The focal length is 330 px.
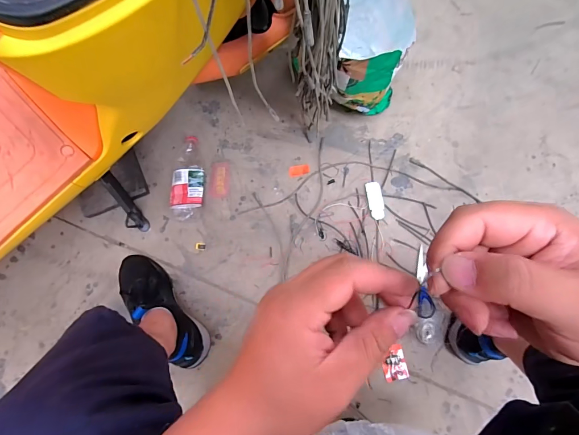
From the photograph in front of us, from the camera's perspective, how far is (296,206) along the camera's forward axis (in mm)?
790

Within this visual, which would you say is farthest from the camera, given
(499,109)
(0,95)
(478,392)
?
(499,109)

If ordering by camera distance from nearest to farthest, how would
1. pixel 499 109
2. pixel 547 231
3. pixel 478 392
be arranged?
1. pixel 547 231
2. pixel 478 392
3. pixel 499 109

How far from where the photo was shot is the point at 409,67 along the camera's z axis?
86.3 cm

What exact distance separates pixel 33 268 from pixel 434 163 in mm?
991

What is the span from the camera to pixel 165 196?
810 millimetres

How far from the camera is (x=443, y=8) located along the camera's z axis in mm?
909

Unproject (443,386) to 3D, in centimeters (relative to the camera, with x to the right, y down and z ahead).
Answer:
(33.1, 36.3, 70.1)

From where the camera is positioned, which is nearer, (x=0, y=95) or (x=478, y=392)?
(x=0, y=95)

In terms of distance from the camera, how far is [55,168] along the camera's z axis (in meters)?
0.56

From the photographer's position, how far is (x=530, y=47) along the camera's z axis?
870mm

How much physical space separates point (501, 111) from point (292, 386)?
0.94 metres

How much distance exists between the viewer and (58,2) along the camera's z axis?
0.27m

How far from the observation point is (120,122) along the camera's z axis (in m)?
0.55

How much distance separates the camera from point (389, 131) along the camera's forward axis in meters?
0.83

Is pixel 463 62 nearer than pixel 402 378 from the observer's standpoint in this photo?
No

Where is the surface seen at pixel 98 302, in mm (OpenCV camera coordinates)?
(-441, 197, 757)

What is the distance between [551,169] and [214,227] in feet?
2.73

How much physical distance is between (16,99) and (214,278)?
482mm

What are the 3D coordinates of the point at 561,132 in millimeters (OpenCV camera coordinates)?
(681, -211, 819)

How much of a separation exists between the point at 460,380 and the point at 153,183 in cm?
83.7

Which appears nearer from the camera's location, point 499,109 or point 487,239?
point 487,239

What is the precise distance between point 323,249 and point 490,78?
640 millimetres
